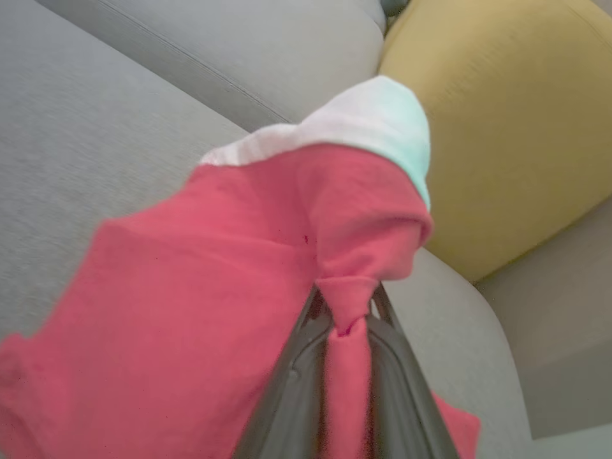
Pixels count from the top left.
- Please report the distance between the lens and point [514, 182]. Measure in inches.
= 15.9
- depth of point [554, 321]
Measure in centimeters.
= 39.4
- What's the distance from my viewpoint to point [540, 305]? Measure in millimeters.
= 425
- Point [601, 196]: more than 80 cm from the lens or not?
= no
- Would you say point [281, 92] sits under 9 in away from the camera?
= no
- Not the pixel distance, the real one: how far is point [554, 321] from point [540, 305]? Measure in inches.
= 1.4
